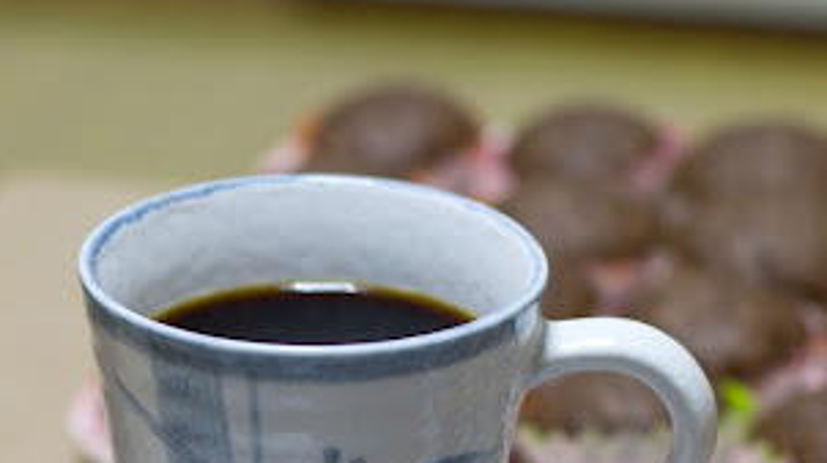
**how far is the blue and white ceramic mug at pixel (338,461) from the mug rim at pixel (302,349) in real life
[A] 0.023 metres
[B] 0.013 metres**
[A] 0.023 metres

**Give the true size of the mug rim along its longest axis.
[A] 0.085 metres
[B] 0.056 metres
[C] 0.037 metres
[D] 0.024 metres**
[A] 0.085 metres

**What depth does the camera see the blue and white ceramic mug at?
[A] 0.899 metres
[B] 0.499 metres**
[B] 0.499 metres

